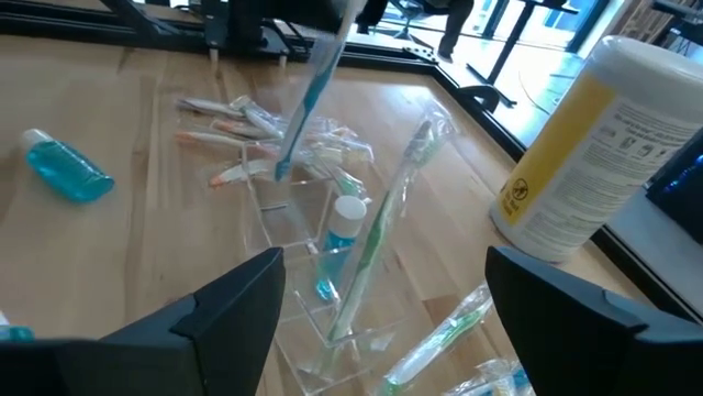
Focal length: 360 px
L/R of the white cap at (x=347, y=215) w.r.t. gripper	Left.
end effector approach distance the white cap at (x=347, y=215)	12.1 centimetres.
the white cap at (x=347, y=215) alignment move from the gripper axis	Left: 1.8 centimetres / down: 3.8 centimetres.
